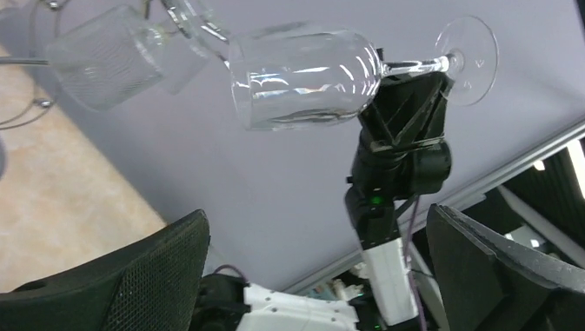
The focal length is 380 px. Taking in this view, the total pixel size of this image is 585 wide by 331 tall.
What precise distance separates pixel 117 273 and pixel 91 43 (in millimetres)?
292

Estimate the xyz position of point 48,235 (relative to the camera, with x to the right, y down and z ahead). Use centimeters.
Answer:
(-32.3, 9.2, 52.2)

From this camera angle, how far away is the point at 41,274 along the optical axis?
48.3 centimetres

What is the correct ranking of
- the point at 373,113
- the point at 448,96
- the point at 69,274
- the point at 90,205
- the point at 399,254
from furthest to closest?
the point at 90,205 → the point at 399,254 → the point at 373,113 → the point at 448,96 → the point at 69,274

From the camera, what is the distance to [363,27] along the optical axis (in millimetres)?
704

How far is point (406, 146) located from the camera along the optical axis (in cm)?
38.0

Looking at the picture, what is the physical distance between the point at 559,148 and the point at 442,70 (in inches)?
27.11

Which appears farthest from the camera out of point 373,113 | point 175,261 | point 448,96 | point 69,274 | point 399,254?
point 399,254

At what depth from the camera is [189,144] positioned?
0.800 meters

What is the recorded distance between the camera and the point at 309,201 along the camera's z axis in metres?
0.859

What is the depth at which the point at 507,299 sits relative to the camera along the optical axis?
0.083 metres

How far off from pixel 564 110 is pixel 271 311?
0.750 meters

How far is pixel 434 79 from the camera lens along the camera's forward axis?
315mm

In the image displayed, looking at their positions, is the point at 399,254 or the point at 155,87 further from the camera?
the point at 155,87

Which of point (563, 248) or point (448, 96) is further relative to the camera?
point (563, 248)

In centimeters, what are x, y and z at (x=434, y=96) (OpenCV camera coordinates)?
(12.7, -6.1, 32.6)

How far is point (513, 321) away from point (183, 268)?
9.4cm

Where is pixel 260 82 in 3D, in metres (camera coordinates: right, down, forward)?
(-0.019, -0.050, 0.226)

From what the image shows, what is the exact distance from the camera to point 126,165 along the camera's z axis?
768mm

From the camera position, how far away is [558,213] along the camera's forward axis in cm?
357.7

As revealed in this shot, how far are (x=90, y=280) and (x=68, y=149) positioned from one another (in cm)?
66.2

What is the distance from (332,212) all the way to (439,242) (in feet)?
2.451

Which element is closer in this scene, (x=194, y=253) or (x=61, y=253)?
(x=194, y=253)
